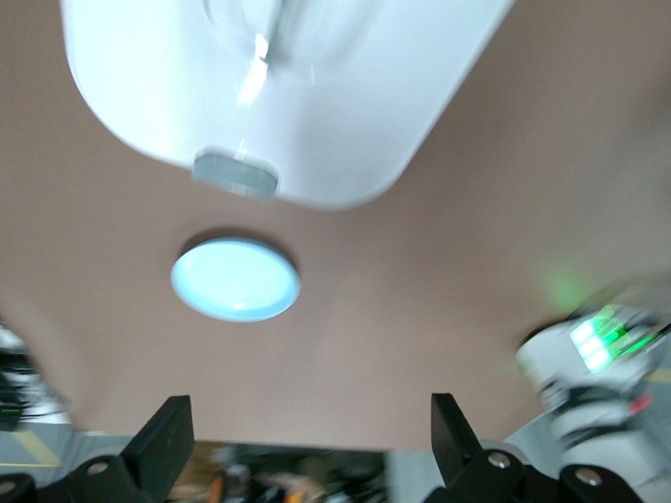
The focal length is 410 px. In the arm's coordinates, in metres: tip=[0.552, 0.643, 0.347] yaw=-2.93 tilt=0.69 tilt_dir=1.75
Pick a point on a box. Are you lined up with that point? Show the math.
Box: at (315, 94)
Going straight down, the gripper lands at: (324, 138)
Offset right in the picture: about -0.006 m
Offset up in the picture: about 0.034 m
Picture right, in the arm's axes = (cos(yaw), sin(yaw)) = (cos(-2.93), sin(-2.93)) = (-0.978, -0.210)
Picture up, in the arm's axes = (-sin(yaw), cos(yaw)) = (0.210, -0.978)
Move = offset right * picture right + offset up * picture up = -0.006 * (-0.978, -0.210) + 0.034 * (0.210, -0.978) = (0.013, -0.032) m
Target = tip + move = (0.552, 0.643) + (0.013, -0.032) = (0.565, 0.611) m
Distance to move = sqrt(0.013^2 + (-0.032)^2) = 0.035 m
Lined up (within 0.02 m)? 0.035 >= 0.02, so no
